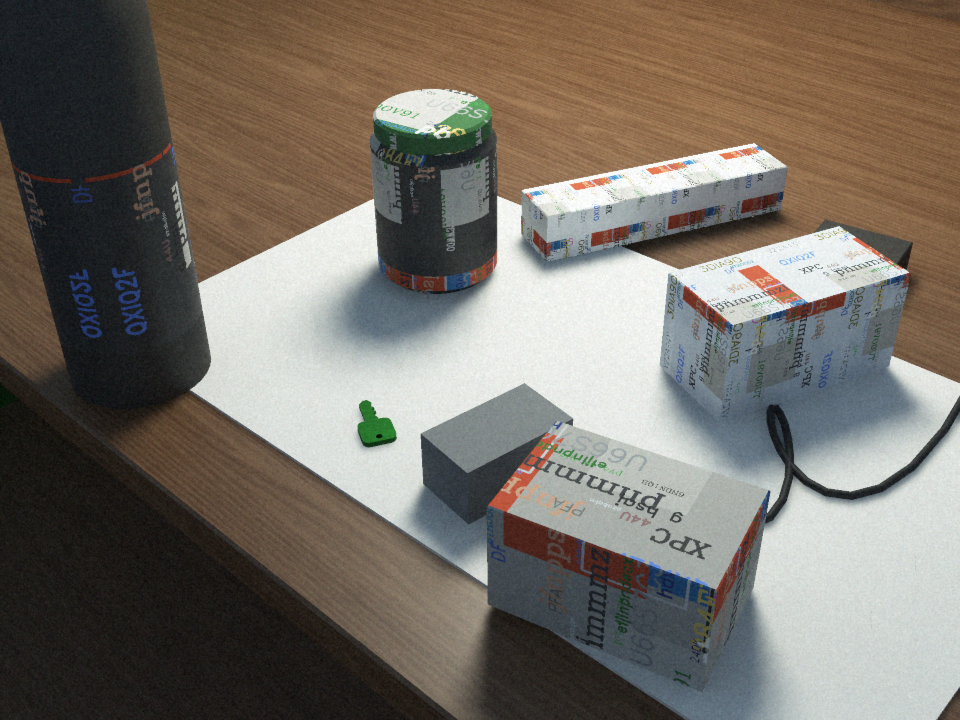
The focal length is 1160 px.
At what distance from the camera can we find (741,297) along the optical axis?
2.202 feet

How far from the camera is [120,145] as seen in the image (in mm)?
616

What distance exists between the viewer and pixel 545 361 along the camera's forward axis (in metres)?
0.741

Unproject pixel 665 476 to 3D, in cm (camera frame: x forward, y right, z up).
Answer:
(54.9, 8.8, -5.5)

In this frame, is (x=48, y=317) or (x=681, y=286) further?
(x=48, y=317)

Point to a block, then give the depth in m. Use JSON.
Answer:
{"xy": [485, 448], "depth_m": 0.615}

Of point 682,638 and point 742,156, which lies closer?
point 682,638

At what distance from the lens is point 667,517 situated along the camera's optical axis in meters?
0.526

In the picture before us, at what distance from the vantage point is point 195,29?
126.3cm

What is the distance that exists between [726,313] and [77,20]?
0.378 metres

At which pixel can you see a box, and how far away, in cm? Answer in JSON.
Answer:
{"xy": [781, 321], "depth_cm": 66.3}

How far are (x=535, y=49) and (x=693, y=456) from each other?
25.99 inches

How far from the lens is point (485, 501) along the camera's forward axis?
2.032ft

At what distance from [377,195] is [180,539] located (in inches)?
48.22

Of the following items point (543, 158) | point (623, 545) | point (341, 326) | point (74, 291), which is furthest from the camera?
point (543, 158)

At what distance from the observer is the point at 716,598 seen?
1.613ft

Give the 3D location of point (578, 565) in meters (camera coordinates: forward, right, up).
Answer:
(0.524, 0.045, -0.093)

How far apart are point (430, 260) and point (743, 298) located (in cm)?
22.2

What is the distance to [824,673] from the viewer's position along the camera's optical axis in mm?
536
